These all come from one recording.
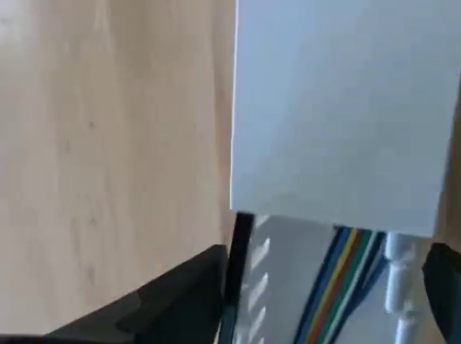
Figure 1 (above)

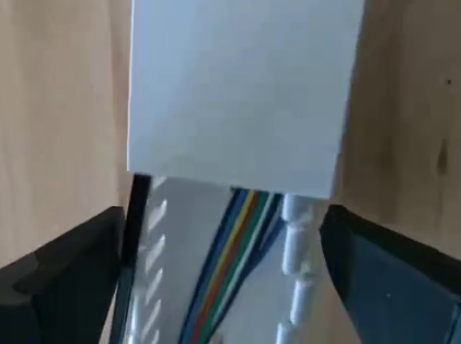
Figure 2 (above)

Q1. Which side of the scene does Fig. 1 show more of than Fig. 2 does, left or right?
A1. left

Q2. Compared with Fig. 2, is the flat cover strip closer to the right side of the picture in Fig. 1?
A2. yes

